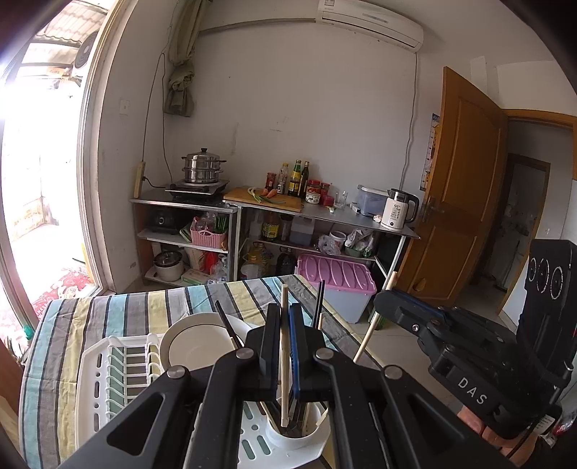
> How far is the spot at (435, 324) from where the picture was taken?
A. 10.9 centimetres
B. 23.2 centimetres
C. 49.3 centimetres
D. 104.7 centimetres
A
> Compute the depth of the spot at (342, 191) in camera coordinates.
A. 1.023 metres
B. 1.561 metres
B
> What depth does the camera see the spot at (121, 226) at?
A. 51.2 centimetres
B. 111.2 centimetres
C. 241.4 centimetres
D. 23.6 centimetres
B
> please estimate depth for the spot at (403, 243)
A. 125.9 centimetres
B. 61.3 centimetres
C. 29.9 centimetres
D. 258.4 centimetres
A
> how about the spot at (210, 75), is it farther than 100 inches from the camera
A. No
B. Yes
A
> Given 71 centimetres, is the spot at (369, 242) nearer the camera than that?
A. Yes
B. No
B
